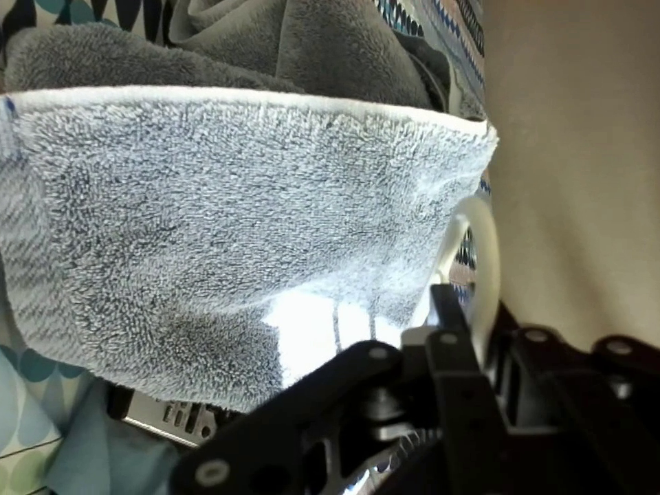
Find the distance between the spot at pixel (18, 173) and the blanket seen at (170, 219). Answer: Approximately 2.2 inches
camera to the blanket seen at (170, 219) distance pls Answer: Approximately 8.9 inches
Camera distance of the spot at pixel (368, 269)? Answer: Approximately 11.2 inches
What's the z-distance of the spot at pixel (597, 213) from the camera? Answer: Approximately 56.4 inches
How far apart are the spot at pixel (80, 213) and the spot at pixel (657, 136) in real space, point to point? Answer: Approximately 62.2 inches
How far from the camera would you say the spot at pixel (18, 173) is? Answer: Approximately 7.7 inches
What's the camera depth reading for the spot at pixel (80, 213)? Answer: Approximately 8.2 inches
